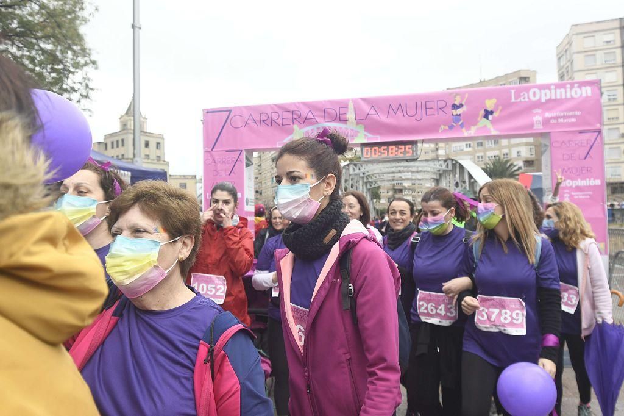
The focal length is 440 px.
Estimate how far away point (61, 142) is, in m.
1.427
